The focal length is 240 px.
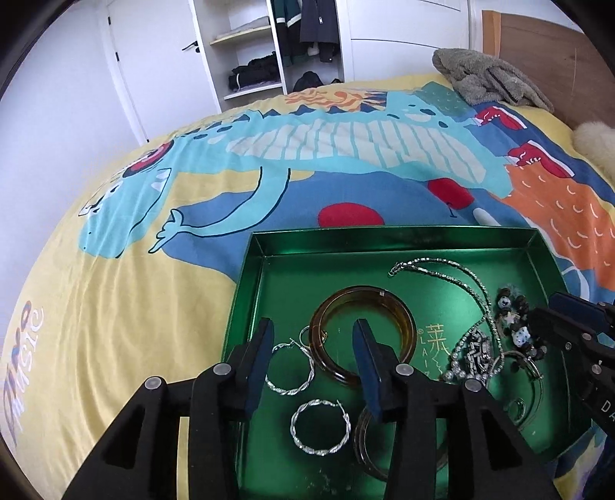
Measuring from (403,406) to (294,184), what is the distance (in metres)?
0.270

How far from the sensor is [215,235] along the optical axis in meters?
0.250

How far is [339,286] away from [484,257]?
150 millimetres

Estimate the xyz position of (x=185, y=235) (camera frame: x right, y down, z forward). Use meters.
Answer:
(-0.153, -0.032, 0.255)

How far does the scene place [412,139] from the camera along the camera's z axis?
33.6 centimetres

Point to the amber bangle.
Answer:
[408, 324]

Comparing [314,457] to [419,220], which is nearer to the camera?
[314,457]

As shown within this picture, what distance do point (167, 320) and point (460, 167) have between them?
1.340ft

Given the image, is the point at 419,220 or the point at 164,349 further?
the point at 419,220

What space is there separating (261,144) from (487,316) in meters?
0.420

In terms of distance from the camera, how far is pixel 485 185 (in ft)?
0.807

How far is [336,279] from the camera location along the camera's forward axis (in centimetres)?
19.9

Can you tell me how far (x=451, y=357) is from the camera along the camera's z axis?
0.143 meters

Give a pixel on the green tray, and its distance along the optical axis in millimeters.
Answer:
[269, 246], 211 millimeters

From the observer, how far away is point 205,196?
307mm

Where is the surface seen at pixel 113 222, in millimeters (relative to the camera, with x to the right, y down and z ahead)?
(-371, -74, 320)

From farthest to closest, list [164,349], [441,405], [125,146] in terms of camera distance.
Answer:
1. [125,146]
2. [164,349]
3. [441,405]

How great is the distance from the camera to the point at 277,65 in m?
0.976

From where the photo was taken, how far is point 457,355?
0.469ft
